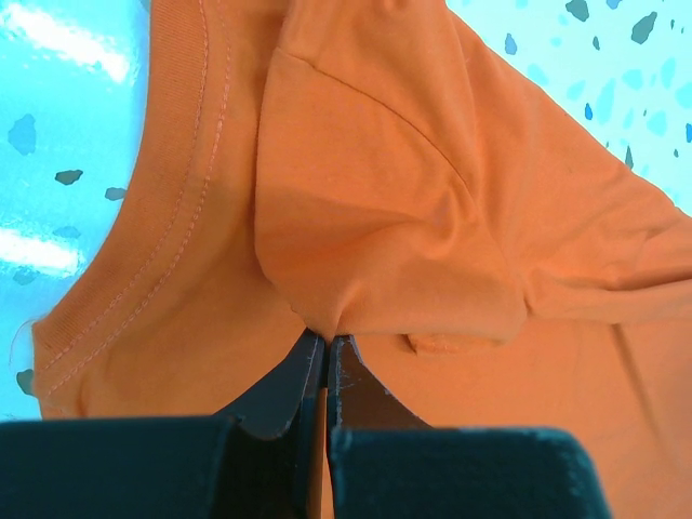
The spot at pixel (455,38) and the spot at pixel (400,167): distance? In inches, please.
It's about 2.4 inches.

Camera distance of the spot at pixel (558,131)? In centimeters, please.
Somewhere near 23.3 centimeters.

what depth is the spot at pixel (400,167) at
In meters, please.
It's roughly 0.200 meters from the lens.

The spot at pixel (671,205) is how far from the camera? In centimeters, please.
The camera is 28.6 centimeters from the spot at pixel (671,205).

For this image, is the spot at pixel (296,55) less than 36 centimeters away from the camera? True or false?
true

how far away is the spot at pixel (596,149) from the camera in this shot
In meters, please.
Roughly 0.248 meters.

